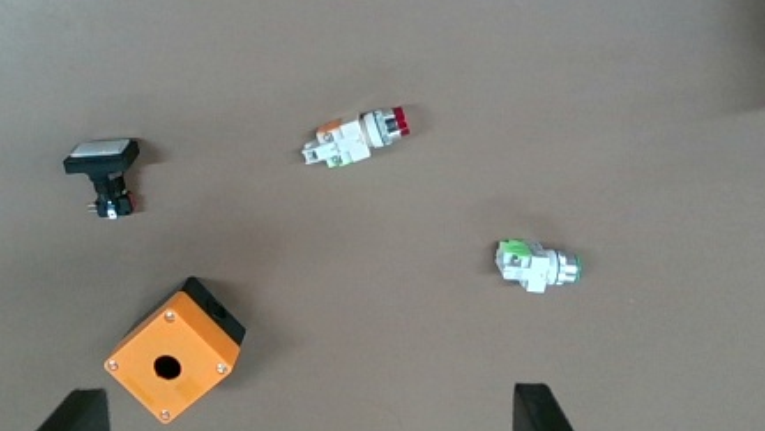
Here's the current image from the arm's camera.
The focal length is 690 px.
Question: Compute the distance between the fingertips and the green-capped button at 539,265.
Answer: approx. 16.1 inches

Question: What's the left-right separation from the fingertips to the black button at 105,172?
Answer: left 7.4 inches

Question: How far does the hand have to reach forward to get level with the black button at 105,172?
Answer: approx. 14.4 inches

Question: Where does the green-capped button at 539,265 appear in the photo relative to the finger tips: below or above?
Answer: above

